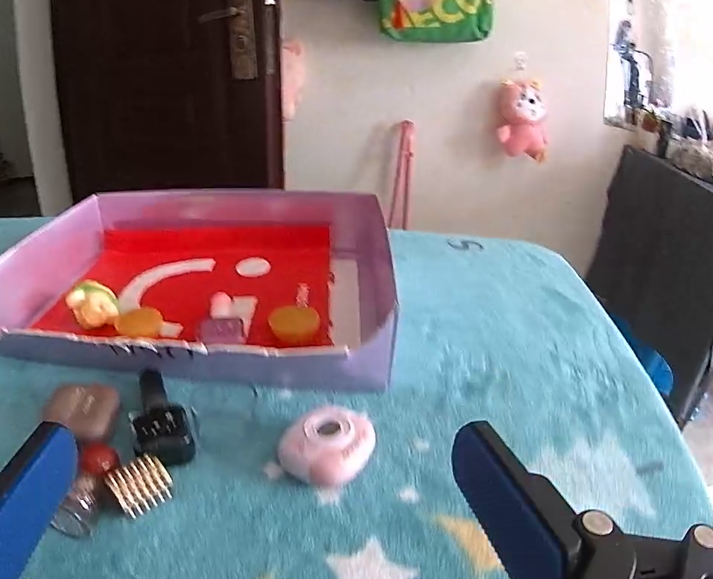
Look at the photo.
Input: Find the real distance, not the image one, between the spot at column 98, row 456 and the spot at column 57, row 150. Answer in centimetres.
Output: around 155.0 centimetres
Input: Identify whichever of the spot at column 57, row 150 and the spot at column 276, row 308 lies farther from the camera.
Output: the spot at column 57, row 150
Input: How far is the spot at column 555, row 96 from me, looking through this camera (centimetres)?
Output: around 126.7 centimetres
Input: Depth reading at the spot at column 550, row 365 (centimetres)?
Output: around 33.4 centimetres
